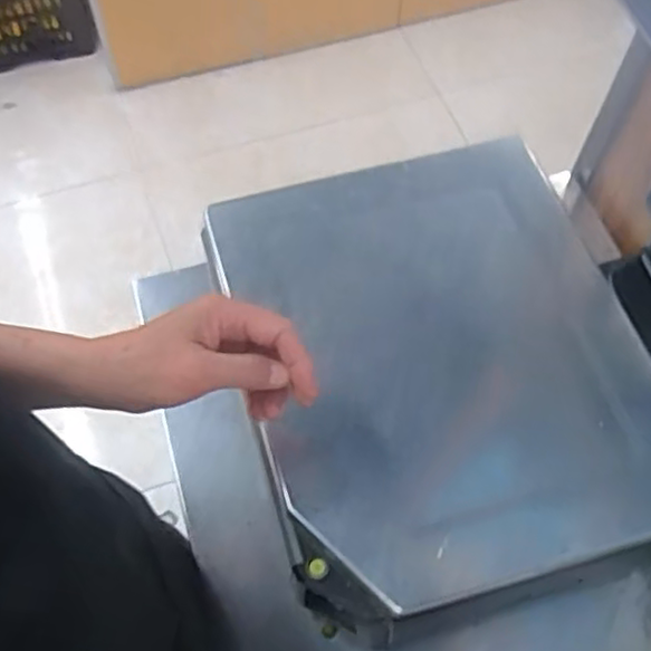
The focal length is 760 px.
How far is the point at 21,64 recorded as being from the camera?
198.0cm

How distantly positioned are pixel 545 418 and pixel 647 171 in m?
0.385

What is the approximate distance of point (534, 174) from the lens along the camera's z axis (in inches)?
26.02

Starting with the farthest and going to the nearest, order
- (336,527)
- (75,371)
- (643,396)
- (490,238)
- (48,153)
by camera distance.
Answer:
(48,153)
(490,238)
(643,396)
(336,527)
(75,371)

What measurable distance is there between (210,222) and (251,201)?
0.132 ft

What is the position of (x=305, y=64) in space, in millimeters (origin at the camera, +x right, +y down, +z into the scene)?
(-54, -696, 2025)

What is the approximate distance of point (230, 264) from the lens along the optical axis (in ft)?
2.015

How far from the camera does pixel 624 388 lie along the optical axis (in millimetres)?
575

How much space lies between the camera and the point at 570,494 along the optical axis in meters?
0.529

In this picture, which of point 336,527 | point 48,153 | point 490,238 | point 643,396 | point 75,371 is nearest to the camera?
point 75,371

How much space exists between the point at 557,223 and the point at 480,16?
5.681ft

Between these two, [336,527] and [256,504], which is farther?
[256,504]

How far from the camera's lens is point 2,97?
195.8 centimetres

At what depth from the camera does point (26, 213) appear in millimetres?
1822

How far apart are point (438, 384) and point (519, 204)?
7.16 inches

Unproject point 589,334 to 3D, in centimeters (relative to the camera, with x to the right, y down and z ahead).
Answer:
(20.4, 0.7, 59.4)

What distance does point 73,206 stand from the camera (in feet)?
5.943

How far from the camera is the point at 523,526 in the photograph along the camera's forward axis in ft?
1.679

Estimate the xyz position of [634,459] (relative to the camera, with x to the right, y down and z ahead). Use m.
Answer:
(0.219, 0.095, 0.544)

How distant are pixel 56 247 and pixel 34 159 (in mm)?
295

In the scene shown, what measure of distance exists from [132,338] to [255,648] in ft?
1.072

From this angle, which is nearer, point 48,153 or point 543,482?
point 543,482

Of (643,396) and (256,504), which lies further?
(256,504)
